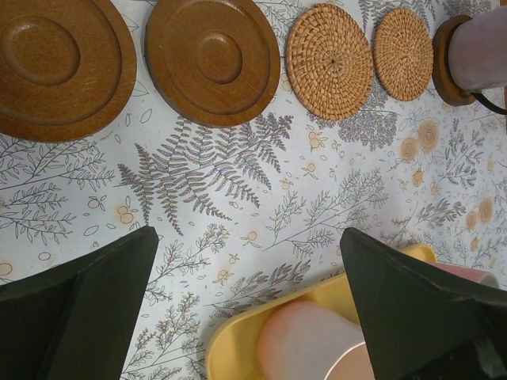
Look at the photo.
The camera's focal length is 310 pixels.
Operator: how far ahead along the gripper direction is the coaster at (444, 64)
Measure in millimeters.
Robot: 272 millimeters
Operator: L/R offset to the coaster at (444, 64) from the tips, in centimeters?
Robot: 23.1 centimeters right
